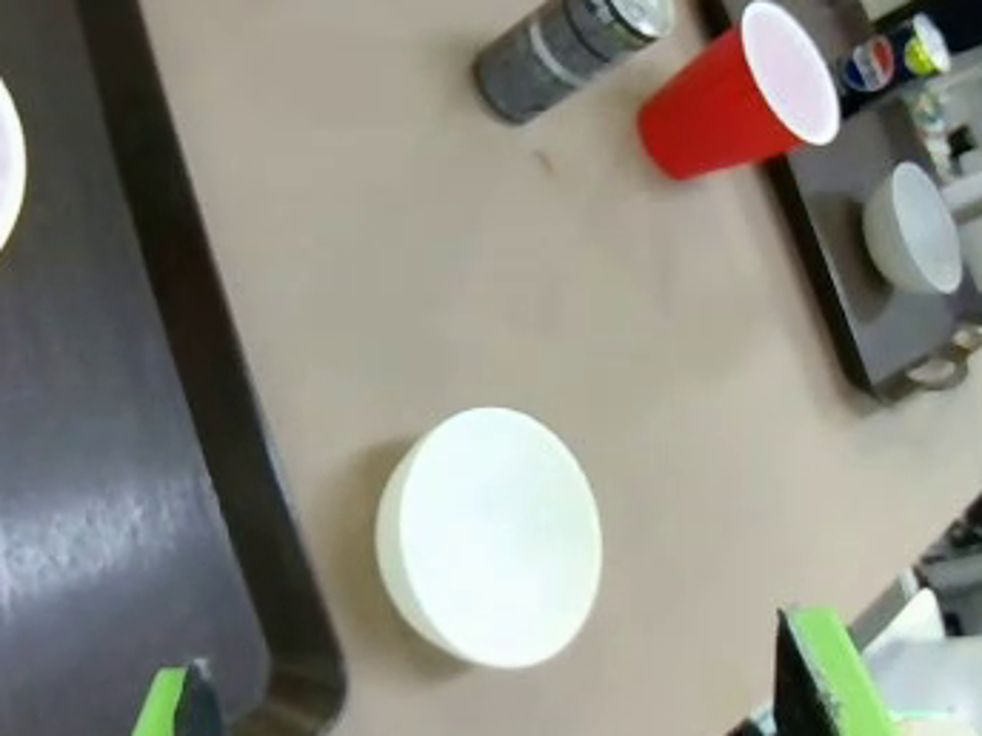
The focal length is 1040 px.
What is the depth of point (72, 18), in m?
0.435
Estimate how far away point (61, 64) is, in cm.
42.5
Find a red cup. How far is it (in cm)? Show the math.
Location: (755, 98)
Endpoints: (695, 60), (784, 152)
Apparent span = sqrt((784 - 695)^2 + (152 - 60)^2) = 128 px
Physical span: about 8.0 cm
Depth = focal length * physical span / apparent span = 1040 * 8.0 / 128 = 65.0 cm
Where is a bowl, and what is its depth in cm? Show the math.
Location: (489, 520)
Endpoints: (489, 409), (489, 666)
Apparent span = 666 - 409 = 257 px
Physical span: about 11.1 cm
Depth = focal length * physical span / apparent span = 1040 * 11.1 / 257 = 44.9 cm
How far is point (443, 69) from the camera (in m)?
0.578
